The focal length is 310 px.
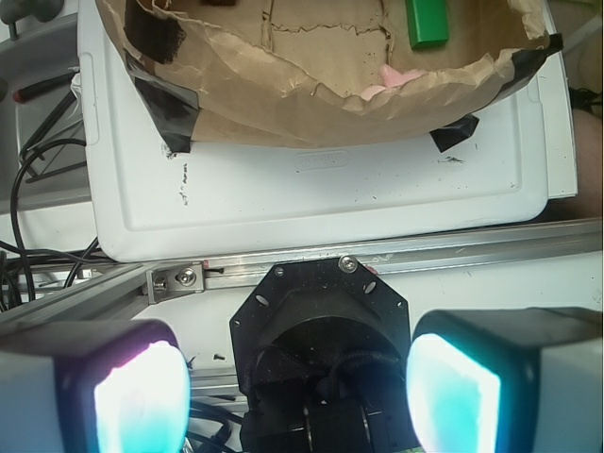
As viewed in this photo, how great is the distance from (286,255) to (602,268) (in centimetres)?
31.8

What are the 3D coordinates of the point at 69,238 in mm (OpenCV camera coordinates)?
(-203, 8, 281)

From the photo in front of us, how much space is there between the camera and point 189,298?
271 millimetres

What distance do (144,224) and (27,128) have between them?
0.180 m

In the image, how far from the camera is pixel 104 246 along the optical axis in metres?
0.261

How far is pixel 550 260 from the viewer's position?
0.279 metres

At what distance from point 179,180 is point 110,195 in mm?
60

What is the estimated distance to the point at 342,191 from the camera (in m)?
0.269

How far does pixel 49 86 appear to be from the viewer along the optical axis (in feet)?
0.981

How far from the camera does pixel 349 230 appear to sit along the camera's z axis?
0.266 m

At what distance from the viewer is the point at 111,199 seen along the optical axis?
261mm

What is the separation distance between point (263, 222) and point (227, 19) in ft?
0.647

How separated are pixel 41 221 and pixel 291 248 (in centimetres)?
24.0

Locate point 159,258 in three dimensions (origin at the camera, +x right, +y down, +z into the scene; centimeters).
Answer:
(-10.9, 2.4, 26.4)

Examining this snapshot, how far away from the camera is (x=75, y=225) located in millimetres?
282

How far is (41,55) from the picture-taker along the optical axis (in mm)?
287

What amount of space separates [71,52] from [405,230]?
367mm

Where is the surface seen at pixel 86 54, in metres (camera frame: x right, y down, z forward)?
(-0.177, -0.156, 0.258)
